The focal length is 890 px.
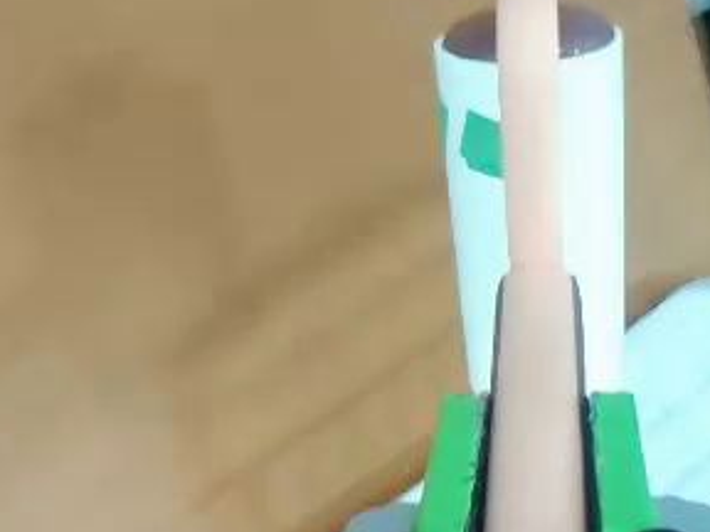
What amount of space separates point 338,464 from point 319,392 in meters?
0.038

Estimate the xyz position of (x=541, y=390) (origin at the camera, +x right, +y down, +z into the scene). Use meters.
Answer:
(0.028, 0.019, 0.135)

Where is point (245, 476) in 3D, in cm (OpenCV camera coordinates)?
(-4.9, 9.0, 37.7)

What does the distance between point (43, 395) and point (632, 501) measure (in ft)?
0.901

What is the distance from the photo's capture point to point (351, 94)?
0.333 meters

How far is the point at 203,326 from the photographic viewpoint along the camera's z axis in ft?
1.140

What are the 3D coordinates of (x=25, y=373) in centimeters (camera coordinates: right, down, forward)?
(-12.8, 4.2, 33.1)

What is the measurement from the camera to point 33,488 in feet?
1.141

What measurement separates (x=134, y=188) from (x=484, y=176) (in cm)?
17.6

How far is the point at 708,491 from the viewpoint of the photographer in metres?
0.479

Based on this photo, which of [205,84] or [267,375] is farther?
[267,375]

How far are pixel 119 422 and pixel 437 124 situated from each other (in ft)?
0.571

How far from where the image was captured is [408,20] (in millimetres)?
329

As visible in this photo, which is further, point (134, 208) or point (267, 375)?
point (267, 375)

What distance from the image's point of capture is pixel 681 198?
1.318 feet

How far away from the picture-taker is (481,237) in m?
0.190

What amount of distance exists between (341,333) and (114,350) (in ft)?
0.304

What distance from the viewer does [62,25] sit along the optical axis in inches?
11.46

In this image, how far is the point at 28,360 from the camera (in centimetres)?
32.9

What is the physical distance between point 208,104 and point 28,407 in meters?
0.137

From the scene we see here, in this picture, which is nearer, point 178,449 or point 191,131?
point 191,131
